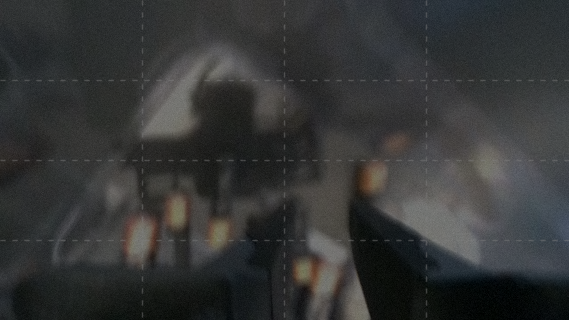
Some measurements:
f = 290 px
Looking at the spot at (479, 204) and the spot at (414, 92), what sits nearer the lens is the spot at (414, 92).
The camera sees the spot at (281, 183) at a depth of 6.3 inches.
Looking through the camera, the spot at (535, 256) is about 8.5 inches away.
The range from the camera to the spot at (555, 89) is 7.4 inches.
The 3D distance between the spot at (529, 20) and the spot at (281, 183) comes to 7.1 inches.
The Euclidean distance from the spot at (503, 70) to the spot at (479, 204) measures 3.4 inches.
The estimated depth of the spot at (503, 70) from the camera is 7.0 inches.
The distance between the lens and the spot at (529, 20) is 6.9 inches.
